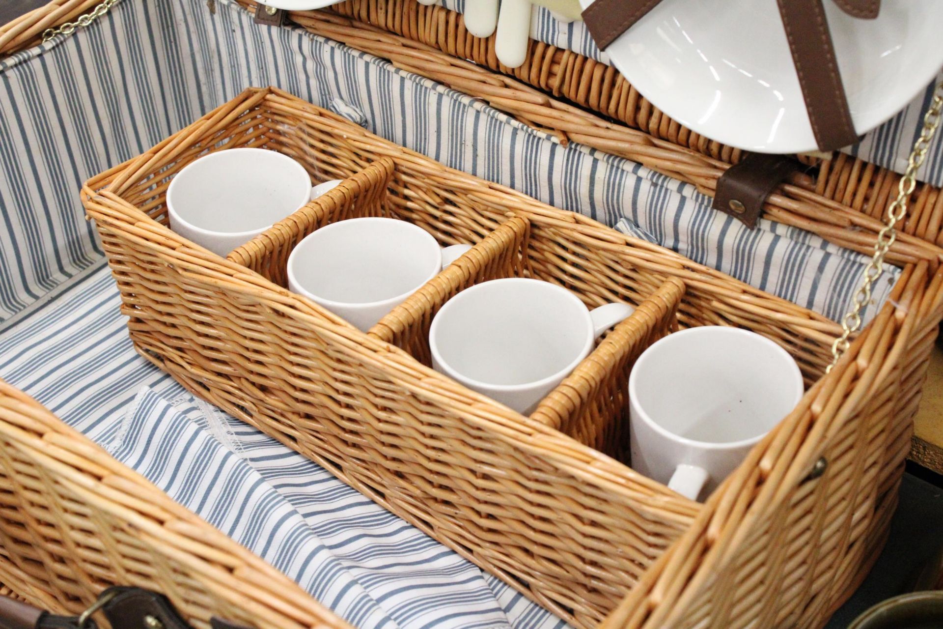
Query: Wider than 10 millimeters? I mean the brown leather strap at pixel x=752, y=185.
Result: Yes.
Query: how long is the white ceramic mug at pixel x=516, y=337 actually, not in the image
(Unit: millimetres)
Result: 111 millimeters.
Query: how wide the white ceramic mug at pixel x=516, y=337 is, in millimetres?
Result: 74 millimeters.
